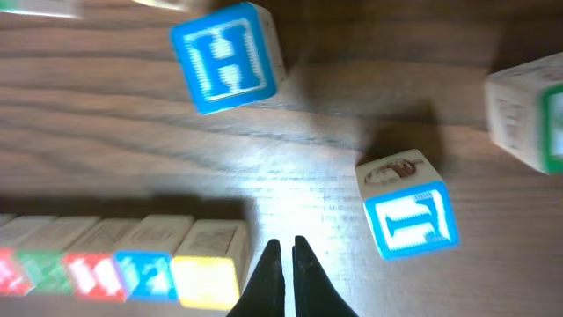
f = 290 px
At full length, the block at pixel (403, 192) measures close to 4.1 cm.
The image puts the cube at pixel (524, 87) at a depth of 9.3 cm.
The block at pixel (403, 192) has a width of 3.0 cm.
